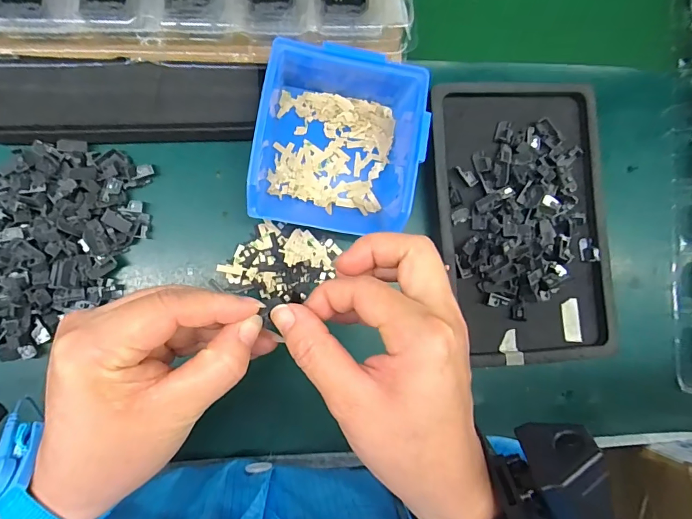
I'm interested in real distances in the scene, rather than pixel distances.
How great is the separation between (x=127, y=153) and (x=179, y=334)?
0.729 ft

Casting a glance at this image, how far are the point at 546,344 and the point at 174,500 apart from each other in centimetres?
31.9

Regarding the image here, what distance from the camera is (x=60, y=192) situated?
1.025ft

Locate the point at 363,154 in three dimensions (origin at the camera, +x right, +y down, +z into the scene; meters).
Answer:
(0.015, -0.094, 0.371)

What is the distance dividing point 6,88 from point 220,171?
170mm

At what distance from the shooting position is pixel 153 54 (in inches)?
12.26

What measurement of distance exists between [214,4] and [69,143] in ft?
0.53

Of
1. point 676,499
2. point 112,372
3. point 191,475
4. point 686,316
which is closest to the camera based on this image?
point 112,372

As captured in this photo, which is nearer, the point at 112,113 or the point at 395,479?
the point at 395,479

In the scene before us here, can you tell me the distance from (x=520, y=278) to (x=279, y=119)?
0.828 ft

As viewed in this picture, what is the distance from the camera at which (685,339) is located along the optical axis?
0.41m

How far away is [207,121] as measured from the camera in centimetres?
33.2

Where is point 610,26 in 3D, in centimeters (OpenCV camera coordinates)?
(28.0, -24.8, 45.7)

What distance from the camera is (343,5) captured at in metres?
0.33

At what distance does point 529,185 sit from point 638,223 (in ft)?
0.45

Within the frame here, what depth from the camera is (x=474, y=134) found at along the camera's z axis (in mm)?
380

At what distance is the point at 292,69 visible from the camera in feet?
1.16

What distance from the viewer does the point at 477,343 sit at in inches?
14.87

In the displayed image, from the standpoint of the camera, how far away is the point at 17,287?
30.7 centimetres

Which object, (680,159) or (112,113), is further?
(680,159)

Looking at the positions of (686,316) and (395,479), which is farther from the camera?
(686,316)

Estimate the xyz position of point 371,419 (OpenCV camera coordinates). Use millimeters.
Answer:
(10, 67, 174)

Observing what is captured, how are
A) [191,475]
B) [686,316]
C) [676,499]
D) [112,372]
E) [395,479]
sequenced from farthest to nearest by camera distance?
1. [686,316]
2. [676,499]
3. [191,475]
4. [395,479]
5. [112,372]
